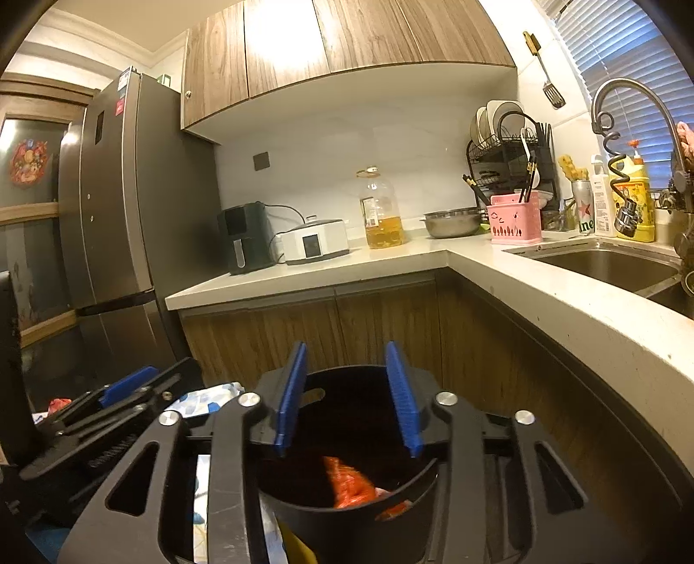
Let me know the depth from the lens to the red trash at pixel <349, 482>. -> I'd estimate 31.5 centimetres.
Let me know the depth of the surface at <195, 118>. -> I'd estimate 89.2 centimetres.
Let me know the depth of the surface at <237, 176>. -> I'd estimate 128.2 centimetres.
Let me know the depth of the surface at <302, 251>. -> I'd estimate 99.4 centimetres.
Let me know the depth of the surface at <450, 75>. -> I'd estimate 85.8 centimetres.
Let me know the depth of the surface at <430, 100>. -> I'd estimate 108.8 centimetres.
